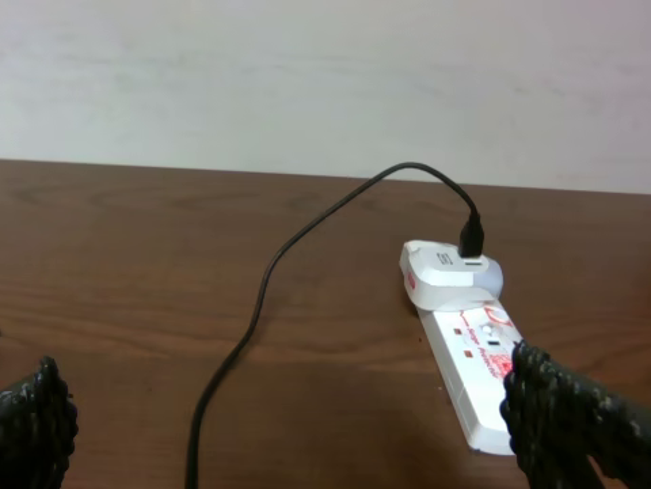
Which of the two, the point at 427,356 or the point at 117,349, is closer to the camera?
the point at 117,349

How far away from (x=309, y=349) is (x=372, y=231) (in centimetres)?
19.9

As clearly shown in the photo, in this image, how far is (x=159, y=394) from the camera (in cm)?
28.3

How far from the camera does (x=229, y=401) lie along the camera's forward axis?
0.940 feet

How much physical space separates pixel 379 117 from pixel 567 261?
27.8 centimetres

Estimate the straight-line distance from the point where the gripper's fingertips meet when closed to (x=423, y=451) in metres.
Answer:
0.212

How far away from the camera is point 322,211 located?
52.9 centimetres

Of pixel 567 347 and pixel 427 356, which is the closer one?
pixel 427 356

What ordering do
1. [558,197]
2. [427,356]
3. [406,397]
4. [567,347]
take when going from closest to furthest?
[406,397] < [427,356] < [567,347] < [558,197]

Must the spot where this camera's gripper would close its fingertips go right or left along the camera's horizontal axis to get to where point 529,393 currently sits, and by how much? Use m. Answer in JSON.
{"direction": "right", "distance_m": 0.048}

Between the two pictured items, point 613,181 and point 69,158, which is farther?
point 613,181

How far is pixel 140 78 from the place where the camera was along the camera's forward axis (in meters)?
0.533

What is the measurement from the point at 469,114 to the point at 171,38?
0.390 metres

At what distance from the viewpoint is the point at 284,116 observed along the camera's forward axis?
0.575 meters

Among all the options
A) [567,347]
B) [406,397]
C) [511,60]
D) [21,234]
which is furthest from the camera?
[511,60]

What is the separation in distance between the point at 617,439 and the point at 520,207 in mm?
567

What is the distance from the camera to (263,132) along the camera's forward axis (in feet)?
1.918

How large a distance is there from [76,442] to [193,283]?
16.6cm

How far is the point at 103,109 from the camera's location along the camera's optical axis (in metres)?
0.549

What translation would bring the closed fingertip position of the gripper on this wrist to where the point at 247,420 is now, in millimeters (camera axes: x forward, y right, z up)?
(181, -39, -77)

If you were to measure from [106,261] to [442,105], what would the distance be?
0.448 m

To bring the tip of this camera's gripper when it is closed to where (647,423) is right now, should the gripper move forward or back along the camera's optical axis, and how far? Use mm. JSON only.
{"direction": "back", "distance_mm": 28}

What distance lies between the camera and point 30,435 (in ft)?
0.249

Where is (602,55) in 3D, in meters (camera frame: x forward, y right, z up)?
(0.565, 0.333, 0.229)

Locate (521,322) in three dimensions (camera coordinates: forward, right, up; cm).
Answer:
(39.0, 16.4, -6.6)

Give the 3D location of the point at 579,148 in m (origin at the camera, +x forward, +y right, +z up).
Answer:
(0.630, 0.341, 0.129)

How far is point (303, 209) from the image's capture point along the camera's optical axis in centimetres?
52.8
